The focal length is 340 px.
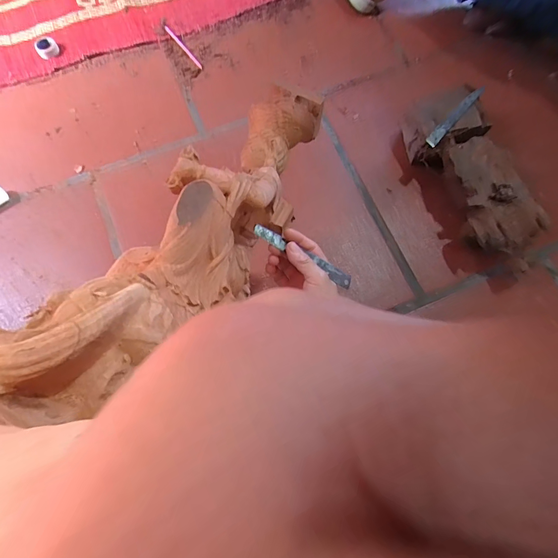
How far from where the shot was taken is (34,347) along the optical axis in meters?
0.236

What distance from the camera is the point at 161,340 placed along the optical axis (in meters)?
0.300

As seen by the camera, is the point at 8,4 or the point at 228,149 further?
the point at 8,4

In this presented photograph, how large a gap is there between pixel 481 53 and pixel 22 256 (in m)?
1.142

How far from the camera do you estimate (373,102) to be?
761 mm

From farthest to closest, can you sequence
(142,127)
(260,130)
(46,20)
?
(46,20) → (142,127) → (260,130)

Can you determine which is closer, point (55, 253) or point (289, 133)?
point (289, 133)

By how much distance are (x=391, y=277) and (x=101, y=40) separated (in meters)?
0.868

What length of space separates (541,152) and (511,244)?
0.355 metres

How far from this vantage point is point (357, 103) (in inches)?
30.22

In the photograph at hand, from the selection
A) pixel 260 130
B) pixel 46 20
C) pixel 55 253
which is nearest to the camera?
pixel 260 130

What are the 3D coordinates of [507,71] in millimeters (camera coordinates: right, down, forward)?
(541, -489, 812)

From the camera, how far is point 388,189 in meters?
0.717

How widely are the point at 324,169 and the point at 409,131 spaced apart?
7.47 inches

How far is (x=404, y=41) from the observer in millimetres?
833

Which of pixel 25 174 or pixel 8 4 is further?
pixel 8 4

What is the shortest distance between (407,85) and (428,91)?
0.052m

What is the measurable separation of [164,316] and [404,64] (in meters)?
0.805

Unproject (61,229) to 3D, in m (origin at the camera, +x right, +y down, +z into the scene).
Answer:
(-0.444, -0.102, 0.703)

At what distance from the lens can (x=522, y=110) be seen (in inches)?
31.14

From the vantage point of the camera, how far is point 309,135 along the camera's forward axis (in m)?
0.546

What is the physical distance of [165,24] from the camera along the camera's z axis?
0.827 meters

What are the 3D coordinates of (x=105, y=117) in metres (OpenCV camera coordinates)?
(-0.386, -0.358, 0.762)
